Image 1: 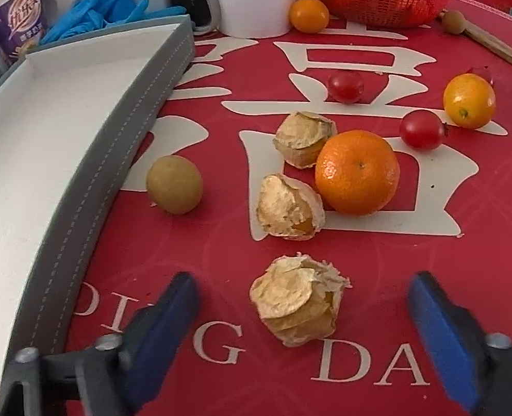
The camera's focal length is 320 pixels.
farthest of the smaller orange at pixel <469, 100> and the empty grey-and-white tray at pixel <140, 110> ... empty grey-and-white tray
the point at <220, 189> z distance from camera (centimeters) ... 15.1
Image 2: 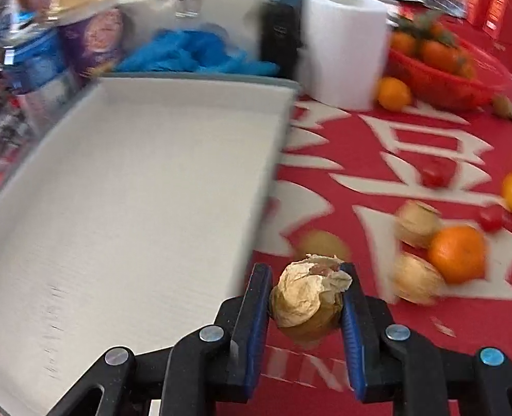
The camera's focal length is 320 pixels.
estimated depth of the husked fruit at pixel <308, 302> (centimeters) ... 9.7
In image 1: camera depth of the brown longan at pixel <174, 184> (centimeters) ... 13.0
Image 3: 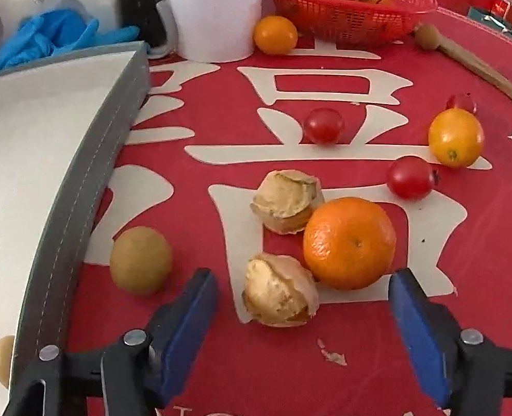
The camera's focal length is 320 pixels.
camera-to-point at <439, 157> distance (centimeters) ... 14.9
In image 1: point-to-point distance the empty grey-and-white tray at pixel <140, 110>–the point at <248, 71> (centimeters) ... 8.5
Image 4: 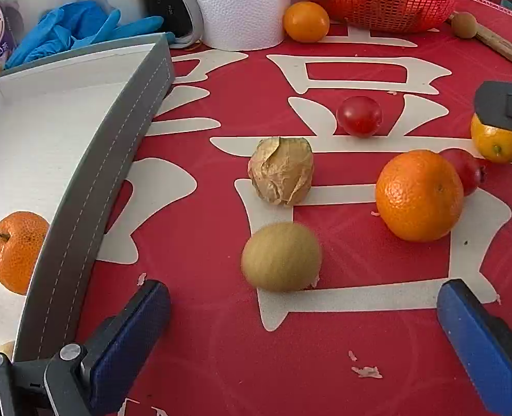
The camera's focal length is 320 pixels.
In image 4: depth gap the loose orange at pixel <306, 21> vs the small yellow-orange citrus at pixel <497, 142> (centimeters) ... 7.4
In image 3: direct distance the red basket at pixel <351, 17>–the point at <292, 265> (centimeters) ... 19.6
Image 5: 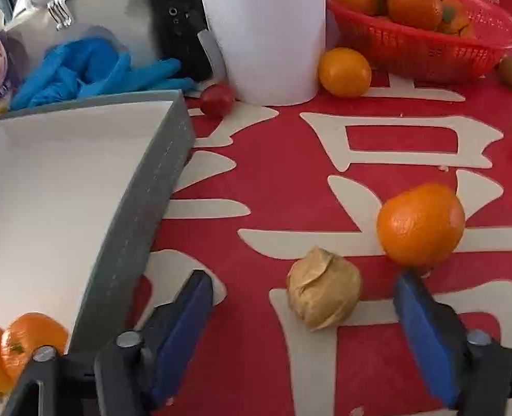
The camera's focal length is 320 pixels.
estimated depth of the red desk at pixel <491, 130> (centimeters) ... 15.6
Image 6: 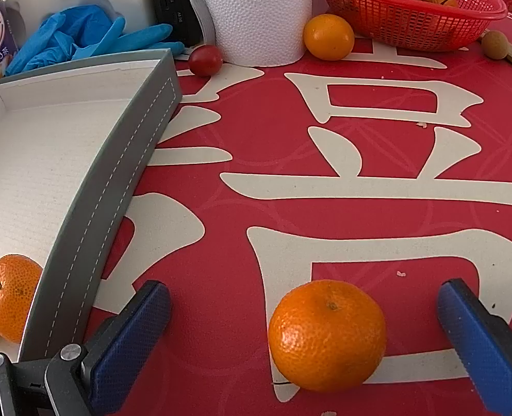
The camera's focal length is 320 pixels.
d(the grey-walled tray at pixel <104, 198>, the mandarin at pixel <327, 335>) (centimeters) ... 10.0
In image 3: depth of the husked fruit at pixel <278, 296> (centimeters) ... 10.0
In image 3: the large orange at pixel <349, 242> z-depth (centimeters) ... 10.4
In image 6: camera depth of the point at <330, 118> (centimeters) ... 16.1
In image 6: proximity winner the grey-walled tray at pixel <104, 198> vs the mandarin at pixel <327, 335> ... mandarin
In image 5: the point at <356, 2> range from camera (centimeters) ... 18.2
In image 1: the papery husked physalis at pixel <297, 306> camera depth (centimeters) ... 9.2
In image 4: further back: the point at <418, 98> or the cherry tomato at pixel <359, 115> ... point at <418, 98>
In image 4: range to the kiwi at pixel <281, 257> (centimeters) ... 9.9
